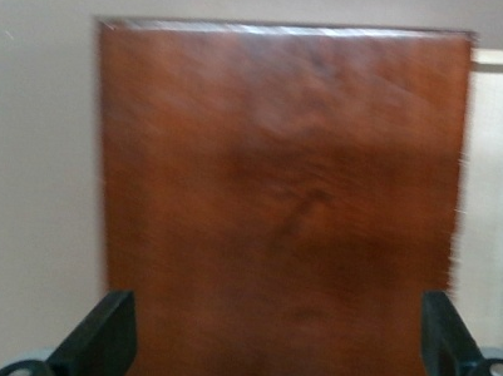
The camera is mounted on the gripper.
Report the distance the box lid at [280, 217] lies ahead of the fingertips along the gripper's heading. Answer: 178 mm more.
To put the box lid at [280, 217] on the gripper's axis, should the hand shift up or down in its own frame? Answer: Shift down.
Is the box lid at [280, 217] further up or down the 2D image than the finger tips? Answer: In the 2D image, the box lid at [280, 217] appears further up.
